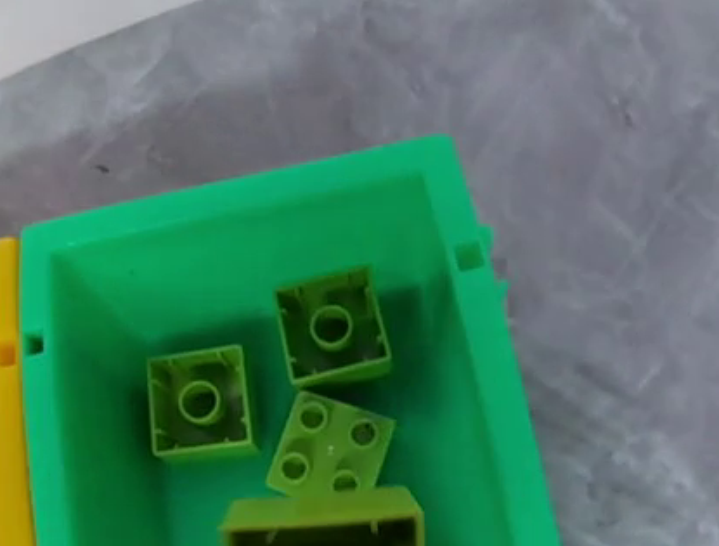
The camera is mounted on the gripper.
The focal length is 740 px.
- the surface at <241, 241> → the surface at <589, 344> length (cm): 12.4
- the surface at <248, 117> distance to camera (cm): 28.7
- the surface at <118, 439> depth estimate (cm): 20.2
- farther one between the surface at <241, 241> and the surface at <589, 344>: surface at <589, 344>
